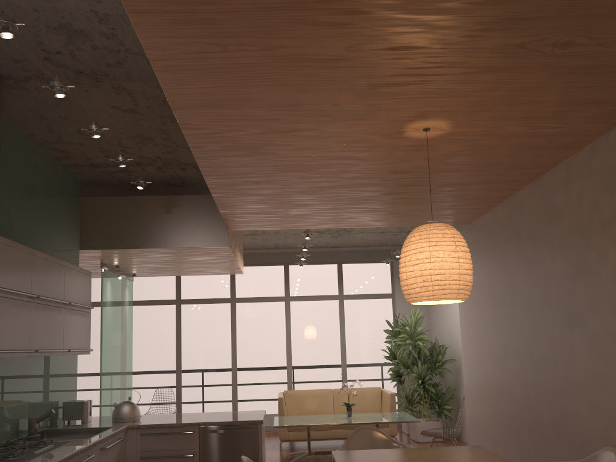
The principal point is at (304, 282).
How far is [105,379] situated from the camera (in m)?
6.39

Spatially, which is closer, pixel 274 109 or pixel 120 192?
pixel 274 109

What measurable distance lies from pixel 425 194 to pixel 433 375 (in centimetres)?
501

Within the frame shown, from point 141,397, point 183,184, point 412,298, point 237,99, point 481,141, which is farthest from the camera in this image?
point 141,397

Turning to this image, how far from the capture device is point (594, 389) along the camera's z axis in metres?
3.49

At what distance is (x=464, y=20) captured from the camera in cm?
209

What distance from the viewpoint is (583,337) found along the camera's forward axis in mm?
3604

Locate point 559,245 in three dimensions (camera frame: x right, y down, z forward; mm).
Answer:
(1867, -270, 3886)

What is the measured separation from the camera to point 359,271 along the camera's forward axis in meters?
10.1

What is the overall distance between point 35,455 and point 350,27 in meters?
3.12

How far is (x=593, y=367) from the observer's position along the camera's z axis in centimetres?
350

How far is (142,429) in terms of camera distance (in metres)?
4.70

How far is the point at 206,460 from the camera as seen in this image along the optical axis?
4.69 metres

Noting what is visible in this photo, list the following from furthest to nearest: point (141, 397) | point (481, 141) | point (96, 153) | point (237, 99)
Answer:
1. point (141, 397)
2. point (96, 153)
3. point (481, 141)
4. point (237, 99)

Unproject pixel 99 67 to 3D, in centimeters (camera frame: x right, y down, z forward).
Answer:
(-134, -141, 348)

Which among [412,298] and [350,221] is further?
[350,221]

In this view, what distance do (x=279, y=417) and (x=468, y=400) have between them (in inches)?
109

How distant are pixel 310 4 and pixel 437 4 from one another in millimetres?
474

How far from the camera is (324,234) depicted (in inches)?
353

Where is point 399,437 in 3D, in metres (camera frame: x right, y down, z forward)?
(1.58, 2.56, 8.80)

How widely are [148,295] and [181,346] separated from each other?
44.8 inches

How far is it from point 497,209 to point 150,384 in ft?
23.4

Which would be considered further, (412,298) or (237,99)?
(412,298)
